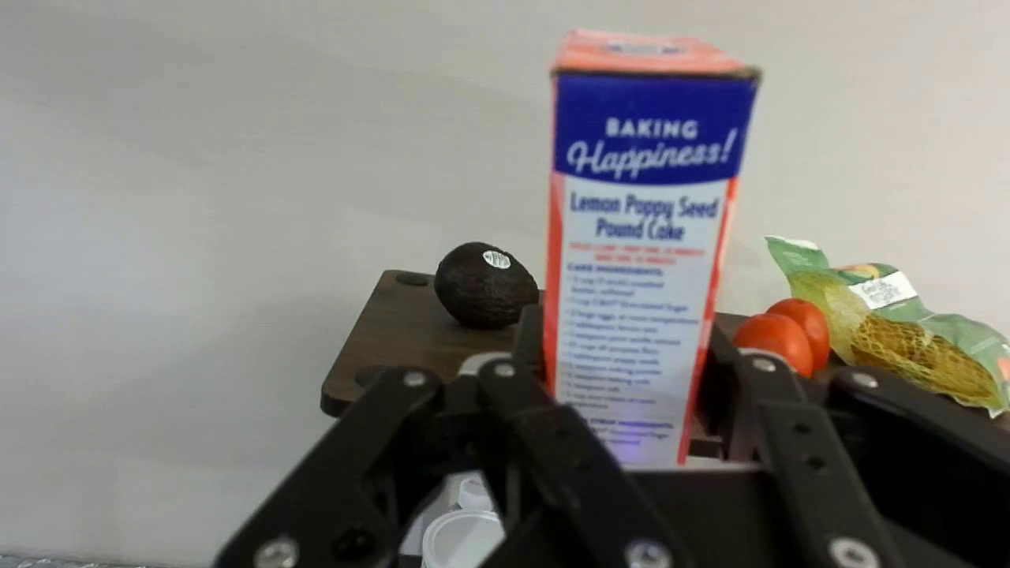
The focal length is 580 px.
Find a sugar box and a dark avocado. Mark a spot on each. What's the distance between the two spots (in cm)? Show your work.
Sugar box: at (643, 252), depth ~ 12.0 cm
Dark avocado: at (485, 287), depth ~ 44.8 cm
Difference in the image plane ~ 4.7 cm
Depth difference = 44.8 - 12.0 = 32.8 cm
Total distance = sqrt(difference in the image plane**2 + depth difference**2) = sqrt(4.7**2 + 32.8**2) = 33.1 cm
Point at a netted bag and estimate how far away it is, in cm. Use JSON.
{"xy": [907, 340], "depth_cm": 49.2}
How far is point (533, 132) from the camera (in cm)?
69.0
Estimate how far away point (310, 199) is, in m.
0.69
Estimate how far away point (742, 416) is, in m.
0.13
